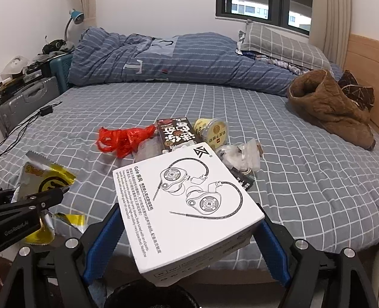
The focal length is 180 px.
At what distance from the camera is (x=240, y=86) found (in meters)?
0.996

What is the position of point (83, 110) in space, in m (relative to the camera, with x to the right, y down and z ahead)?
(-0.471, -0.194, 0.708)

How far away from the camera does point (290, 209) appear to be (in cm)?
33.3

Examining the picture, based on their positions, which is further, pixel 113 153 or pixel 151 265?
pixel 113 153

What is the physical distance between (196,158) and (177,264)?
0.065 meters

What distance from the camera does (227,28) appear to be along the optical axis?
111.9 cm

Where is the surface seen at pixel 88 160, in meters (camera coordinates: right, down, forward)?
(-0.261, 0.016, 0.431)

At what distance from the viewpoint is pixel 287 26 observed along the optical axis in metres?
1.060

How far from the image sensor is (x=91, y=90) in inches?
37.85

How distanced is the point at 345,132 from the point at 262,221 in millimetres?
791

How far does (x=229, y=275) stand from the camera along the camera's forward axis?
362 millimetres

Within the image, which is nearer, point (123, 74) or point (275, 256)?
point (275, 256)

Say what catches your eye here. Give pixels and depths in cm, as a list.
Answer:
- white earphone box (184, 203): 9.4 cm

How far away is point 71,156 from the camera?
43.8 centimetres

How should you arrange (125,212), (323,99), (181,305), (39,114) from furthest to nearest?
(39,114)
(323,99)
(181,305)
(125,212)

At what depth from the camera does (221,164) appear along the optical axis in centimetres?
11.2

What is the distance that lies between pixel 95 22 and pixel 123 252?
5.401 feet

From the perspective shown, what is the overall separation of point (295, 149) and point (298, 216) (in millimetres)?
260
